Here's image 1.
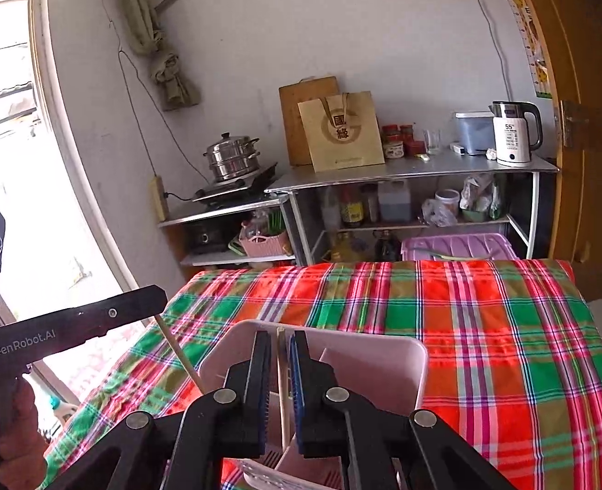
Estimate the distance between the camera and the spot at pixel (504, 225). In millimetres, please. 1143mm
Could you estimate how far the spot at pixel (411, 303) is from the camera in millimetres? 380mm
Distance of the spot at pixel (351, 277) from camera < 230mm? no
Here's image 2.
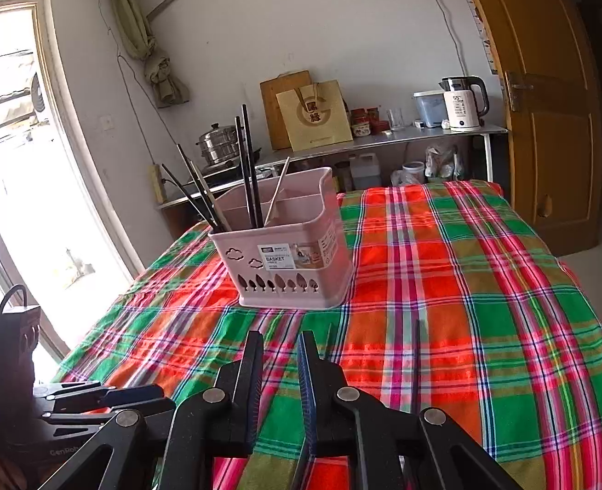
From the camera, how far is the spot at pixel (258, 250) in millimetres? 315mm
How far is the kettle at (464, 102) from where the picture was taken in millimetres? 923mm
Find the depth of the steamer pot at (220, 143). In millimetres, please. 1419mm
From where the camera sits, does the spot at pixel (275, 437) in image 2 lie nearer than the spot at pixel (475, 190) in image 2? yes
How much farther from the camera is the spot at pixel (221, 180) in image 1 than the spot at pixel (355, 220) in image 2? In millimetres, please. 797mm
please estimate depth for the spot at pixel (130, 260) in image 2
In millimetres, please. 1372mm
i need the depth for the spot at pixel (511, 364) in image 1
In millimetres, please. 237mm
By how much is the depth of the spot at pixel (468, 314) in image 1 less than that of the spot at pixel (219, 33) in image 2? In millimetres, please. 1031mm
